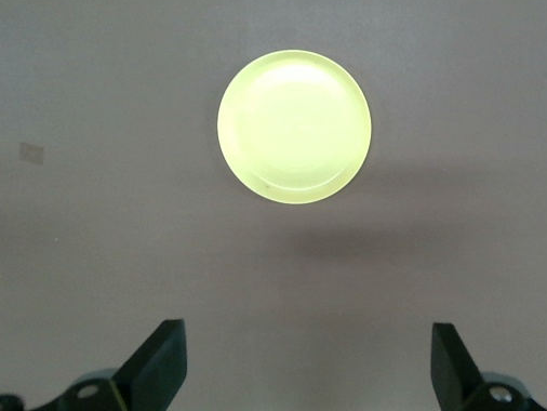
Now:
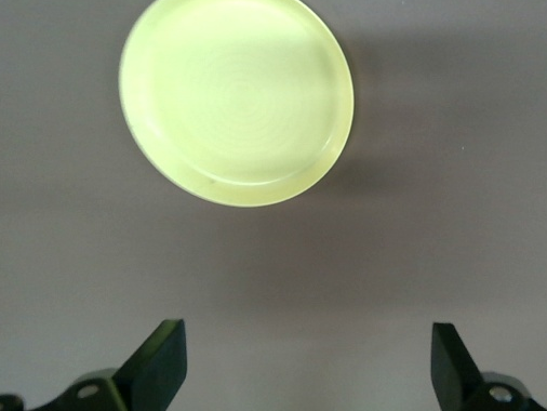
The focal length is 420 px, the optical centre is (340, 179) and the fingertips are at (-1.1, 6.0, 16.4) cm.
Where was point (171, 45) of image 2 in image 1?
[255, 90]
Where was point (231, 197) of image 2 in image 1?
[280, 197]
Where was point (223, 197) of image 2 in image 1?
[273, 196]
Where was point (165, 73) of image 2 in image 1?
[248, 107]
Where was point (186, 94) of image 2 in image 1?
[259, 123]
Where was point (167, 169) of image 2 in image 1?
[238, 173]
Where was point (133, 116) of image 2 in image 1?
[222, 135]
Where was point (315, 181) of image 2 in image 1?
[339, 188]
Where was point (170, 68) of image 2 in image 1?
[251, 104]
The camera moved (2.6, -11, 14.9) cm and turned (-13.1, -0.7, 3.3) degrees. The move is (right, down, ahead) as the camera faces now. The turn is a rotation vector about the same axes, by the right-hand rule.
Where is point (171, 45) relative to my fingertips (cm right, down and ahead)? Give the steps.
In image 1: (255, 90)
Lens distortion: small
Without the rotation = (255, 90) rotated by (13.1, 0.7, -3.3) degrees = (246, -11)
Parallax in x = 246 - 171 = 75 px
Pixels from centre = 246 - 340 = -94 px
Depth = (focal length × move right - pixels from centre × move ahead) / parallax = (420 × 2.6 - (-94) × 14.9) / 75 = (1092 - (-1400.6)) / 75 = 2492.6 / 75 = 33.2 cm
Right of the camera = (x - centre x) × depth / focal length = (171 - 340) × 33.2 / 420 = -13.4 cm
Down from the camera = (y - centre y) × depth / focal length = (45 - 179) × 33.2 / 420 = -10.6 cm
Offset = (right, down, depth) - fingertips = (-13.4, -10.6, 33.2) - (-1.1, 6.0, 16.4) = (-12.3, -16.6, 16.8) cm
Between the fingers? no
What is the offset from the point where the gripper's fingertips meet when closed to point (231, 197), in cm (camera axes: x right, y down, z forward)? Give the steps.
In image 1: (280, 197)
Lens distortion: small
Without the rotation = (280, 197) rotated by (13.1, 0.7, -3.3) degrees = (283, 104)
Parallax in y = 104 - 197 = -93 px
Pixels from centre = 104 - 179 = -75 px
Depth = (focal length × move down - pixels from centre × move ahead) / parallax = (420 × (-11) - (-75) × 14.9) / (-93) = (-4620 - (-1117.5)) / (-93) = -3502.5 / (-93) = 37.7 cm
Right of the camera = (x - centre x) × depth / focal length = (231 - 340) × 37.7 / 420 = -9.8 cm
Down from the camera = (y - centre y) × depth / focal length = (197 - 179) × 37.7 / 420 = 1.6 cm
Offset = (right, down, depth) - fingertips = (-9.8, 1.6, 37.7) - (-1.1, 6.0, 16.4) = (-8.7, -4.4, 21.3) cm
Between the fingers? no
